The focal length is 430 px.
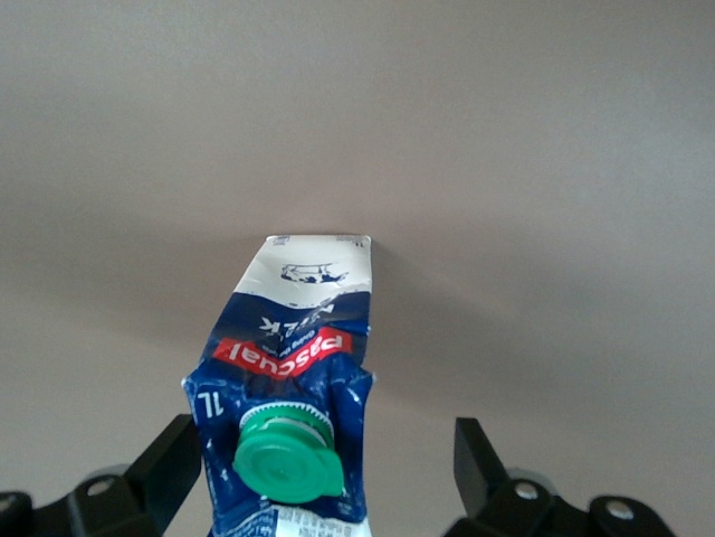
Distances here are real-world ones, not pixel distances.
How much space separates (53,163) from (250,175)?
5.36 inches

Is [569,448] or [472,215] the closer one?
[472,215]

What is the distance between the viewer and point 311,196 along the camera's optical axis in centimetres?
30.0

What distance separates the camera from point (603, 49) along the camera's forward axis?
0.887 feet

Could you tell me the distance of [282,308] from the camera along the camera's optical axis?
20.3 centimetres

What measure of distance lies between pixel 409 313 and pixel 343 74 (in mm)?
173

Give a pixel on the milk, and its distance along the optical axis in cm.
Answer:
(292, 335), 18.1 cm

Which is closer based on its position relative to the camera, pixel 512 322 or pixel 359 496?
pixel 359 496

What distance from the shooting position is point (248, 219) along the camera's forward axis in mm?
305

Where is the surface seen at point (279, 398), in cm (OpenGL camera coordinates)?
(-2.5, -4.1, -13.7)

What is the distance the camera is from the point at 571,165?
0.292 metres

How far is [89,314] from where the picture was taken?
0.328m

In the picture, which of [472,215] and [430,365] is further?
[430,365]

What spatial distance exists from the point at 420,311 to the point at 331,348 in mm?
181

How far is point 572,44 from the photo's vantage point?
269 mm

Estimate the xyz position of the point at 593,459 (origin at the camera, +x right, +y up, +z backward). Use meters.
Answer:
(0.200, -0.162, -0.367)

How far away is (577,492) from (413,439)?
15.8cm

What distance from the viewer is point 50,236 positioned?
1.014 ft
